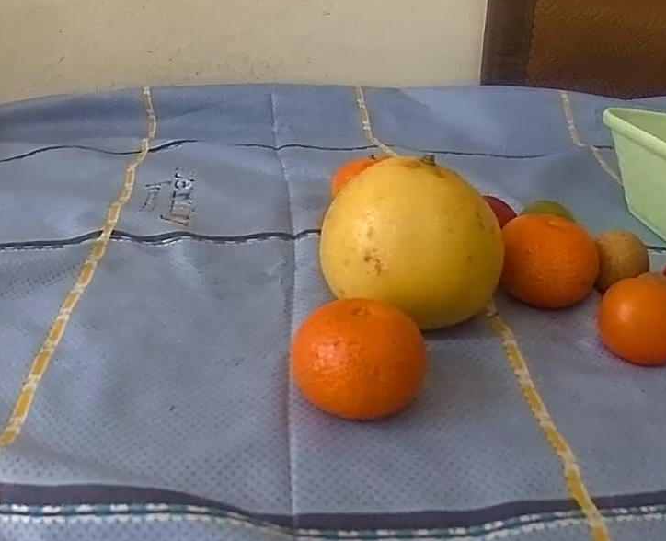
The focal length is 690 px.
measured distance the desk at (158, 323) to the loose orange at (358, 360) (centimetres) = 8.5
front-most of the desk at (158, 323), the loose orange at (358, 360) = loose orange
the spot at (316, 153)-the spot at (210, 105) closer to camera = spot at (316, 153)
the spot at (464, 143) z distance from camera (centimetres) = 48.9
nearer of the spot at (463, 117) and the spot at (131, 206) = spot at (131, 206)
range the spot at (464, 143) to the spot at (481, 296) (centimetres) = 28.5
